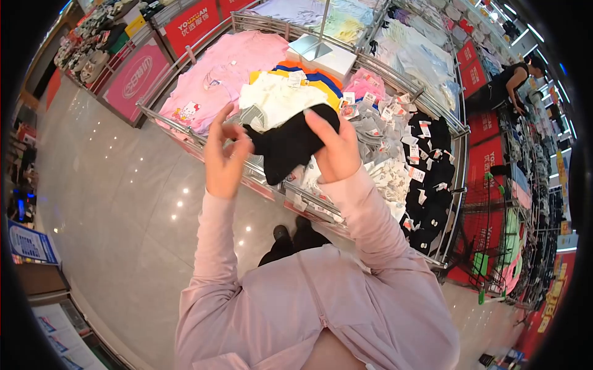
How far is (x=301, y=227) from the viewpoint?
4.501 ft

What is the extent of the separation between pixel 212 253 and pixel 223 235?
0.144 feet

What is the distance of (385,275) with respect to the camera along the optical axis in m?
0.29

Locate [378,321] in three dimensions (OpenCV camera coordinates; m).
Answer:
(0.108, 0.177, 0.183)

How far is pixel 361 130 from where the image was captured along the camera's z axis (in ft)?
2.16

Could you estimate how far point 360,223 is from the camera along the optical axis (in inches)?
11.04

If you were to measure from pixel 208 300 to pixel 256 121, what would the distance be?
2.004 ft

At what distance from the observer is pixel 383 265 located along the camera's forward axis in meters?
0.30

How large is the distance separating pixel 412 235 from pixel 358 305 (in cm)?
59.9

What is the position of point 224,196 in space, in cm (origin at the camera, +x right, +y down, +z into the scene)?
(-10.1, 1.4, 25.4)

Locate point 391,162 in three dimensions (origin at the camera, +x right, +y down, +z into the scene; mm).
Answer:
(373, -92, 677)

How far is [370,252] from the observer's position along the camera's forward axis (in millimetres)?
305

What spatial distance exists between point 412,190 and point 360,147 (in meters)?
0.30

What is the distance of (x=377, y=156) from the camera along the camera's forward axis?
27.18 inches

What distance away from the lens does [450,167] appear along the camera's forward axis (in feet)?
2.40

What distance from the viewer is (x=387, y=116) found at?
74.4 cm

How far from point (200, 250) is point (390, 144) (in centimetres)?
74.8

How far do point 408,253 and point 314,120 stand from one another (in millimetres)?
289
